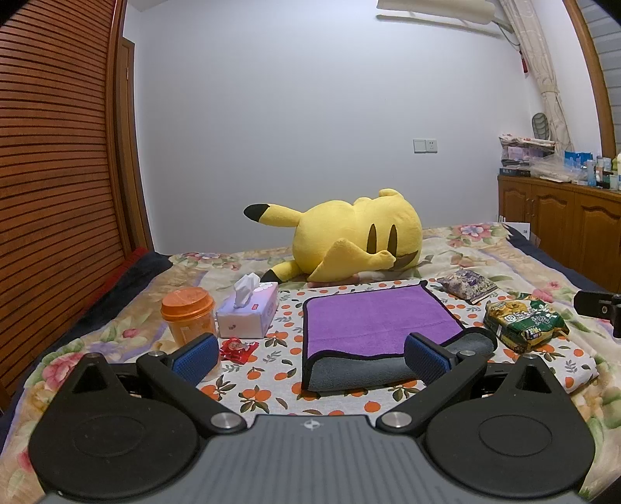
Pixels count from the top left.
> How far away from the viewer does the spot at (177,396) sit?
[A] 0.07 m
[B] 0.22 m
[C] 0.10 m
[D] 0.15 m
A
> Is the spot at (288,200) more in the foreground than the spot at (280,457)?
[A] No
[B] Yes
A
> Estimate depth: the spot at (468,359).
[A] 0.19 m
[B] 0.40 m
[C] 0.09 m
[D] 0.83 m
C
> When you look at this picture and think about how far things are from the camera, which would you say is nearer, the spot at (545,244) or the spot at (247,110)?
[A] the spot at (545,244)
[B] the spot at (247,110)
A
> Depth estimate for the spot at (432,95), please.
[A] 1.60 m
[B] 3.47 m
A
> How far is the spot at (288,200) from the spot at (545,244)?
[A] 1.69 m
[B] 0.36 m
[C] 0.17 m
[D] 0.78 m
A
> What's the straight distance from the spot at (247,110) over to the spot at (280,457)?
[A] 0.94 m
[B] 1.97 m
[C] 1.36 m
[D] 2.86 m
B
